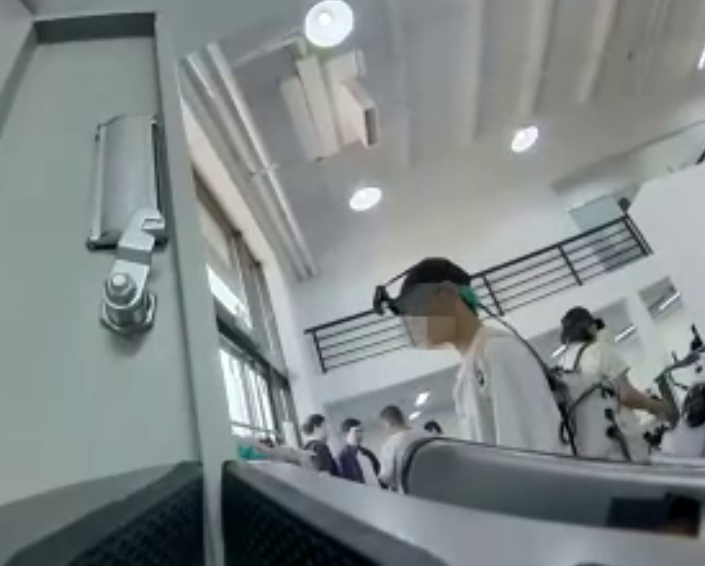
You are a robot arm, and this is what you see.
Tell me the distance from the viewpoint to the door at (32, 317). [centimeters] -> 11.3 centimeters
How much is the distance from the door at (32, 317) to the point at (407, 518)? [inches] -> 5.6 inches
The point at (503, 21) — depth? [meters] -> 4.008 meters
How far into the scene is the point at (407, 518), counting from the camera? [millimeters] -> 75 millimeters
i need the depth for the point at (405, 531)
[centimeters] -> 7.0 centimeters
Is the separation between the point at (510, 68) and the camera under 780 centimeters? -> yes
